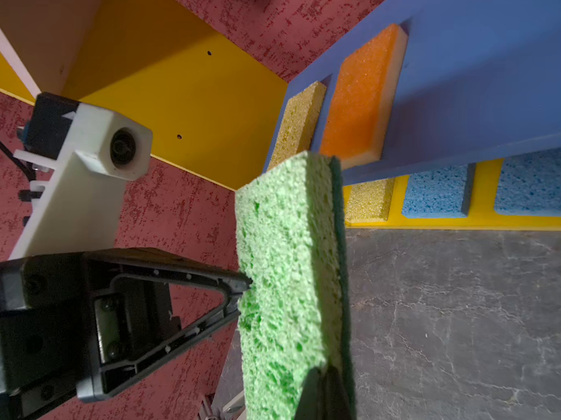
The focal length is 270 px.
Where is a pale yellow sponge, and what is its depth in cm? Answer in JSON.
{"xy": [302, 110], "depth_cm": 35.2}
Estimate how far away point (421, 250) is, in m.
0.34
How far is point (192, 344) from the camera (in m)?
0.14
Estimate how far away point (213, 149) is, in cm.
40.9
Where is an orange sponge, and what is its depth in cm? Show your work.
Pixel: (359, 111)
Opposite edges: (346, 168), (377, 35)
Size in the image = sqrt((377 - 346)^2 + (168 - 35)^2) = 137 px
Physical size ≈ 11.7 cm
Depth = focal length * physical size / size in the image = 270 * 11.7 / 137 = 23.1 cm
